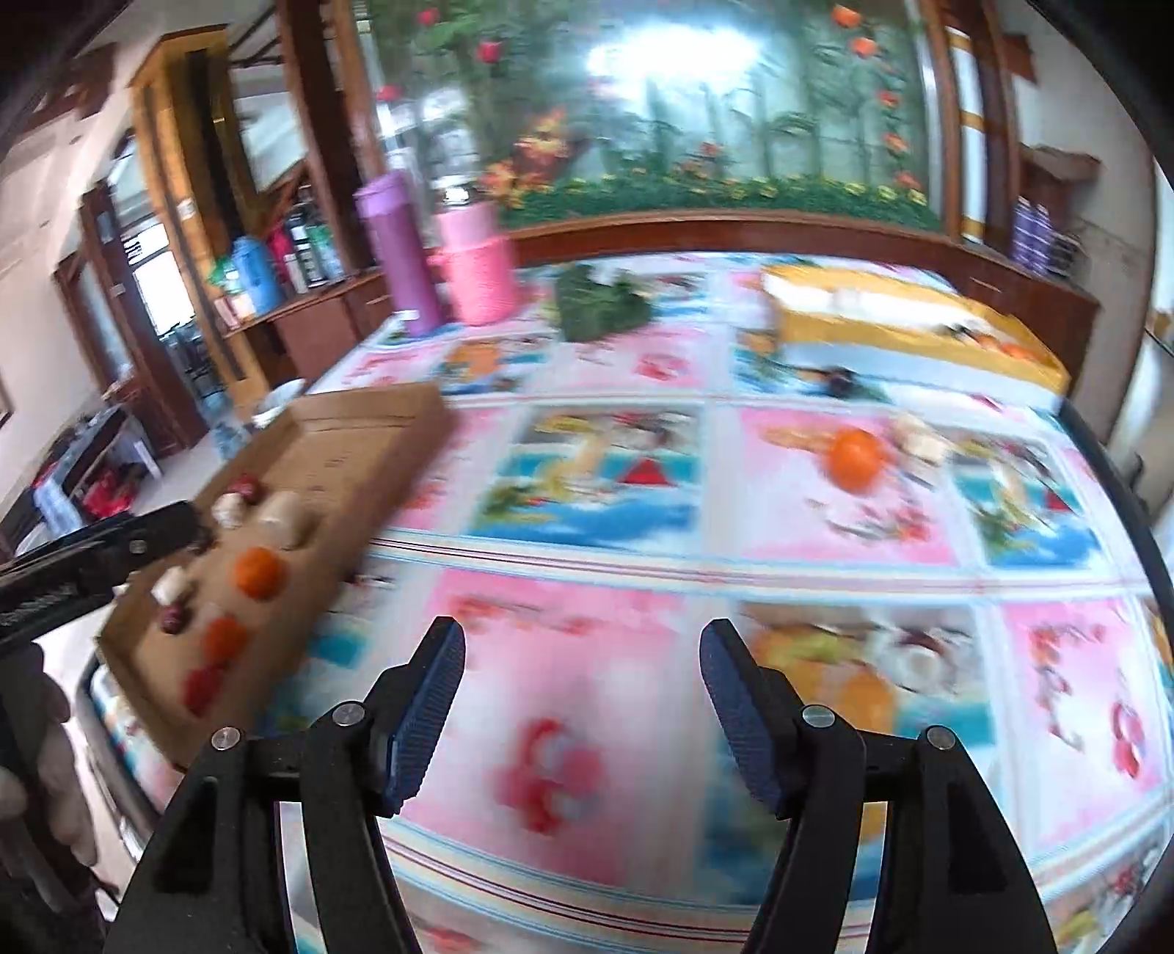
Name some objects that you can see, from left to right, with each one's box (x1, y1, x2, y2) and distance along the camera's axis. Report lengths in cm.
1. brown cardboard box: [98, 384, 453, 766], 32.4 cm
2. orange fruit: [201, 615, 250, 666], 18.0 cm
3. red fruit: [226, 473, 265, 506], 29.7 cm
4. blue plastic bottle: [233, 236, 285, 316], 120.9 cm
5. orange fruit: [234, 547, 286, 601], 21.5 cm
6. purple tumbler: [355, 170, 447, 337], 40.4 cm
7. pink bottle: [429, 201, 520, 326], 43.6 cm
8. orange fruit: [825, 428, 887, 494], 20.0 cm
9. small black object: [825, 367, 858, 399], 27.0 cm

